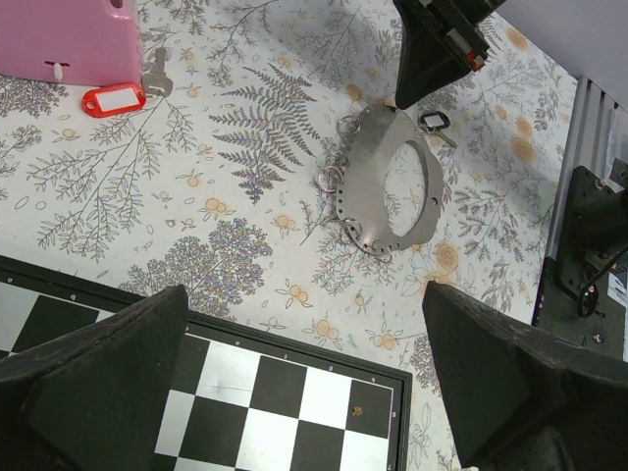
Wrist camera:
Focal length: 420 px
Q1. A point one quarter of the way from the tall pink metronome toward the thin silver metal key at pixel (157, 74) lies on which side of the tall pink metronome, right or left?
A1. right

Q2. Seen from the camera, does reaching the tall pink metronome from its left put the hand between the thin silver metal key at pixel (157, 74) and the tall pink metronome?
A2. no

